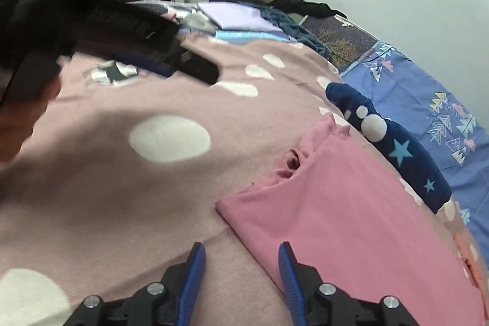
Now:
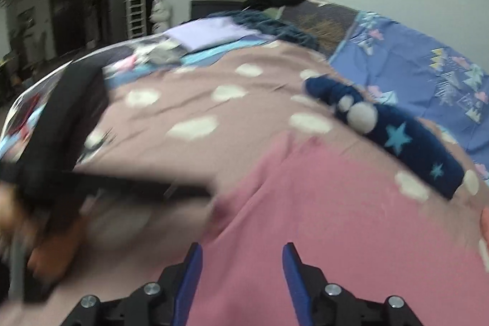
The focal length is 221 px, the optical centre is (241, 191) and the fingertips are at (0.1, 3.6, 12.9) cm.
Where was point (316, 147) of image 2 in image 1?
[348, 136]
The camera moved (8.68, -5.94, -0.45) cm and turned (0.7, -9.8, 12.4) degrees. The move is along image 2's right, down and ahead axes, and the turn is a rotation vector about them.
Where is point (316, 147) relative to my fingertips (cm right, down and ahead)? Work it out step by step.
In image 1: (348, 136)
Lens distortion: too large to triangulate
Depth by eye ≈ 27.7 cm
Right of the camera ≈ 10.0 cm
Down from the camera ≈ -5.8 cm
From the fingertips = (right, down, depth) - fingertips = (10.0, -5.8, 27.7) - (0.1, 3.6, 12.9) = (9.9, -9.4, 14.8) cm
Is that point where the fingertips would close? no
